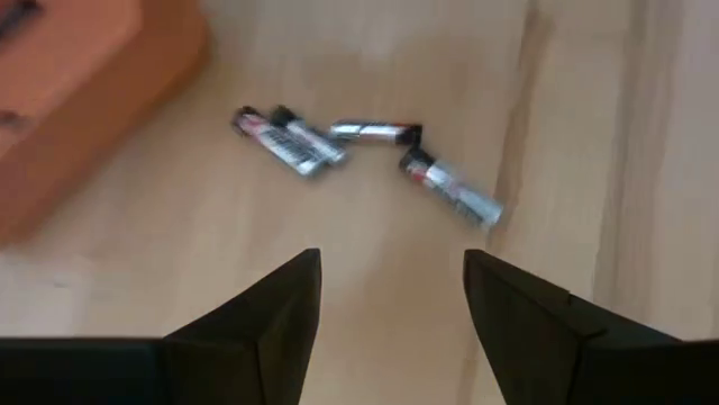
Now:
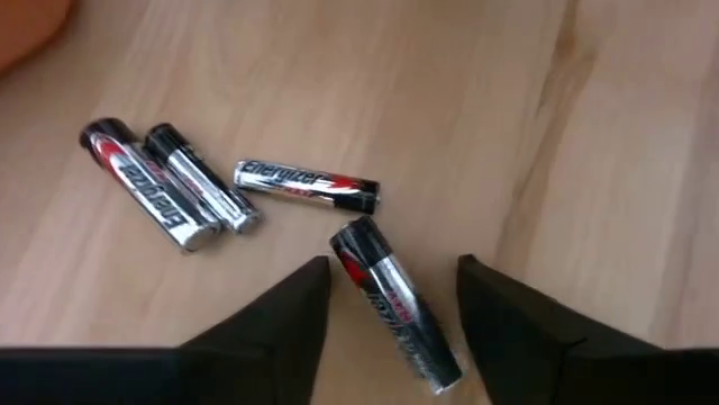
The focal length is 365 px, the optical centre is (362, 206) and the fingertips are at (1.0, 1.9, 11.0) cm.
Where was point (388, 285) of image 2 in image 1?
[440, 178]
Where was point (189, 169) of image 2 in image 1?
[302, 129]
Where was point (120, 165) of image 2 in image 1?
[262, 132]
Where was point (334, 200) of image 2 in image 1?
[395, 138]
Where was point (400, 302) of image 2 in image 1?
[450, 185]
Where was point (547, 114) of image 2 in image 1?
[523, 73]
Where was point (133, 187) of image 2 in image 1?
[272, 143]
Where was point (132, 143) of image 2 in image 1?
[264, 118]
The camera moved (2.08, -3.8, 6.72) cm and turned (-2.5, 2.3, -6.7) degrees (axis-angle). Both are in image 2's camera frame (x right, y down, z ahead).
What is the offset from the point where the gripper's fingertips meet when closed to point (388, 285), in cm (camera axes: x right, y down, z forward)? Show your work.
Match in image 1: (440, 178)
Lens distortion: small
Without the rotation = (440, 178) rotated by (2.5, -2.3, 6.7) degrees = (429, 171)
Parallax in y = 171 - 285 = -114 px
Pixels from centre = 171 - 206 = -35 px
Depth = (focal length * move down - pixels from centre * move ahead) / parallax = (365 * (-3.8) - (-35) * 6.72) / (-114) = (-1387 - (-235.2)) / (-114) = -1151.8 / (-114) = 10.1 cm
Right of the camera = (x - centre x) * depth / focal length = (388 - 362) * 10.1 / 365 = 0.7 cm
Down from the camera = (y - centre y) * depth / focal length = (285 - 206) * 10.1 / 365 = 2.2 cm
From the fingertips = (right, down, depth) - fingertips = (0.7, 2.2, 10.1) - (1.0, 1.9, 11.0) = (-0.3, 0.3, -0.9) cm
Would the fingertips close on that exact spot? yes
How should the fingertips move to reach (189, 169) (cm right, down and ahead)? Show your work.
Match in image 1: (302, 129)
Lens distortion: small
Without the rotation = (302, 129) rotated by (2.5, -2.3, 6.7) degrees = (297, 104)
Parallax in x = 297 - 189 = 108 px
Pixels from centre = 297 - 362 = -65 px
Depth = (focal length * move right - pixels from centre * move ahead) / parallax = (365 * 2.08 - (-65) * 6.72) / 108 = (759.2 - (-436.8)) / 108 = 1196 / 108 = 11.1 cm
Right of the camera = (x - centre x) * depth / focal length = (189 - 362) * 11.1 / 365 = -5.3 cm
Down from the camera = (y - centre y) * depth / focal length = (169 - 206) * 11.1 / 365 = -1.1 cm
From the fingertips = (right, down, depth) - fingertips = (-5.3, -1.1, 11.1) - (1.0, 1.9, 11.0) = (-6.3, -3.0, 0.1) cm
Would the fingertips close on that exact spot? no
